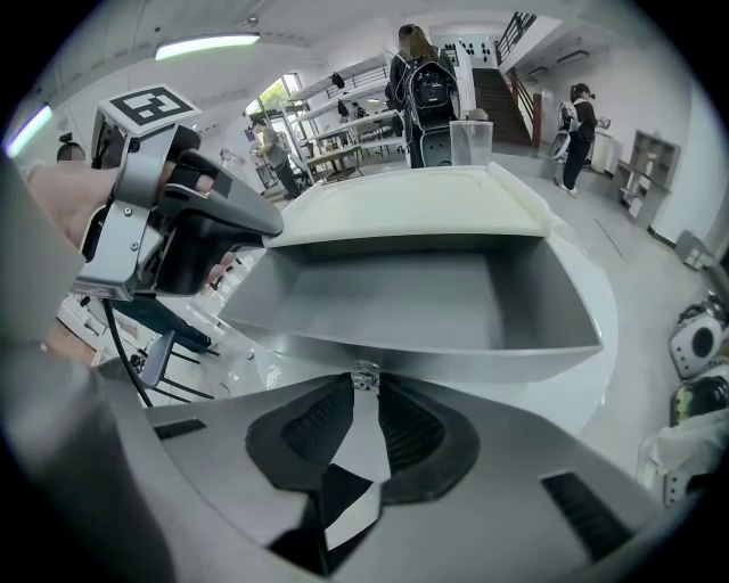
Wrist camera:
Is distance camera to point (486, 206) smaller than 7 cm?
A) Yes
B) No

B

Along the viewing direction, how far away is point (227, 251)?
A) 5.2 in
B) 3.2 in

A

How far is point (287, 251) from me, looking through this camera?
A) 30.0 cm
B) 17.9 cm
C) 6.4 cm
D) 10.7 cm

B

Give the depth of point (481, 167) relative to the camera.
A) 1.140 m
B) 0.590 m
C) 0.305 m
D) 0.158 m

D

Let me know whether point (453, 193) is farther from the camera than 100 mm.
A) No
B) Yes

B

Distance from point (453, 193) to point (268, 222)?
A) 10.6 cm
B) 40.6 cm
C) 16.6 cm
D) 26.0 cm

C

